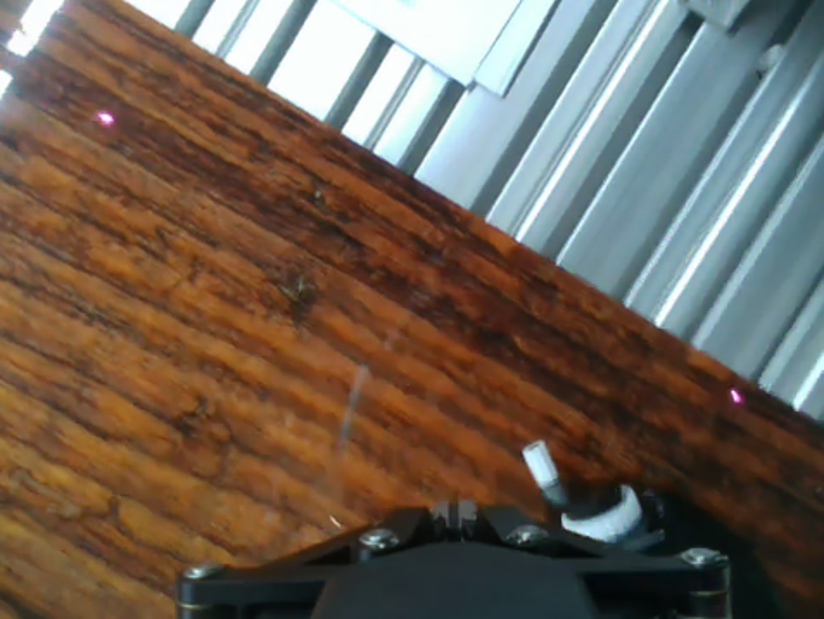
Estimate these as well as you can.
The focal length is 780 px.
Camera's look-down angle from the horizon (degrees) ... 87 deg
